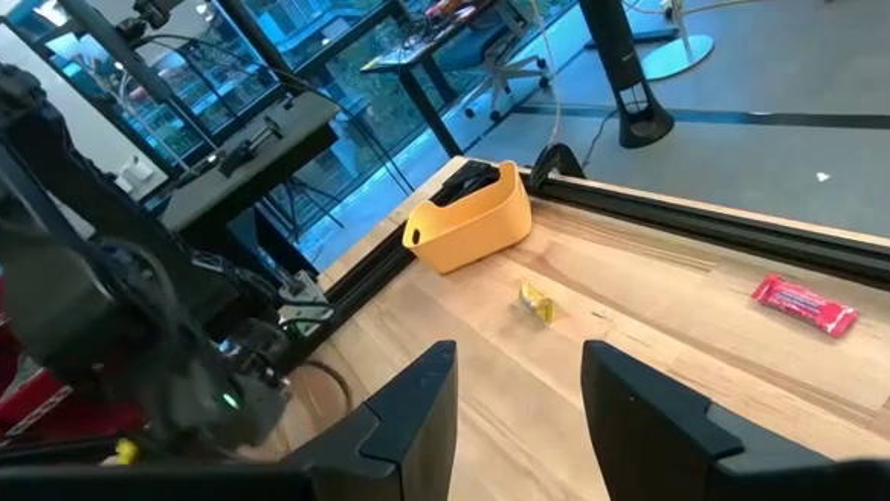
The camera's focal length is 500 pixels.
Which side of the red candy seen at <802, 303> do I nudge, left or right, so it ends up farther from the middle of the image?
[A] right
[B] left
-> [B]
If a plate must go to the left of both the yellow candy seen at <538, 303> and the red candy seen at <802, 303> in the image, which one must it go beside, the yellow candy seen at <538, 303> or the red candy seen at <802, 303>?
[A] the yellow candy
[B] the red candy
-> [A]
